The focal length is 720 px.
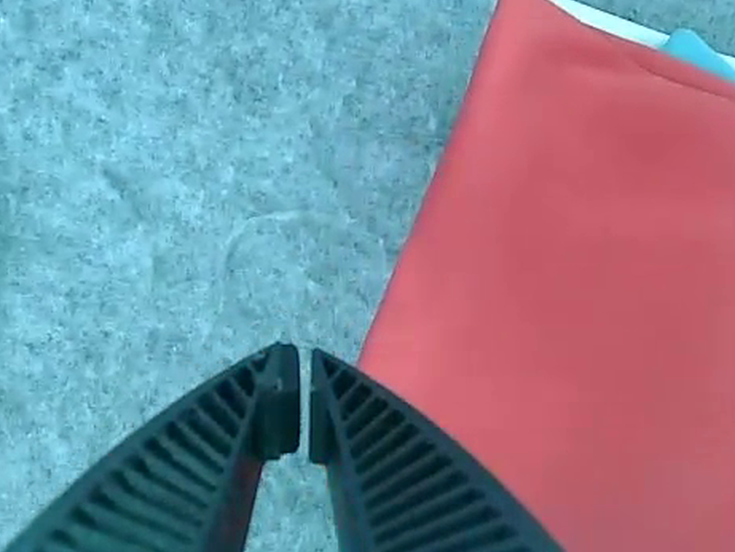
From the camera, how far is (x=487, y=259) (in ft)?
0.697

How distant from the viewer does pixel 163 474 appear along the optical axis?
3.80 inches

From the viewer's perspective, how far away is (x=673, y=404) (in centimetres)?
21.9

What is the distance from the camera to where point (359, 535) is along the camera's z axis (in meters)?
0.091

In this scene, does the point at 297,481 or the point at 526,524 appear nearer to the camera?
the point at 526,524

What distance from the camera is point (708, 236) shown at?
0.715ft

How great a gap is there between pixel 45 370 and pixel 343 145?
0.402ft

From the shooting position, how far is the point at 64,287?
0.765 feet

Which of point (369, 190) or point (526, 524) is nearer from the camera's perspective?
point (526, 524)

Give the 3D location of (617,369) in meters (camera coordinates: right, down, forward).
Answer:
(0.073, 0.027, 0.218)

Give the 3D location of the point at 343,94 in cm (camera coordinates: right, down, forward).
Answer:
(-0.8, -6.0, 23.8)

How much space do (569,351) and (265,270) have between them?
9.8 centimetres

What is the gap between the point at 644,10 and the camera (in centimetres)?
24.5

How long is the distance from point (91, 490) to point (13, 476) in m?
0.169

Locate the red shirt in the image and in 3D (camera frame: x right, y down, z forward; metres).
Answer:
(624,311), at (0.075, 0.010, 0.217)

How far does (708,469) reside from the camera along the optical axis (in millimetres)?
220

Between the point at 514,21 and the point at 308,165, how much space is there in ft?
0.254
